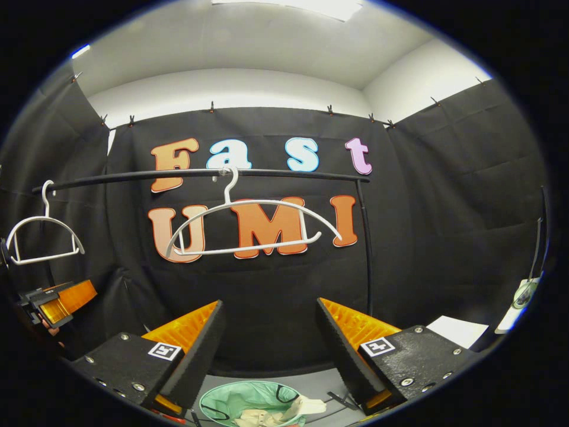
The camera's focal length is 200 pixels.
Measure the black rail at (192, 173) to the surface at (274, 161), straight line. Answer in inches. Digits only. 27.2
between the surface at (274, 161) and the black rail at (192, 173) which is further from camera surface at (274, 161)
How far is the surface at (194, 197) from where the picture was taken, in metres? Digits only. 0.872
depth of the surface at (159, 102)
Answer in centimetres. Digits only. 125.1
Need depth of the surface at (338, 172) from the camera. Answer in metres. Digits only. 1.055
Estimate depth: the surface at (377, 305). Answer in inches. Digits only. 38.6
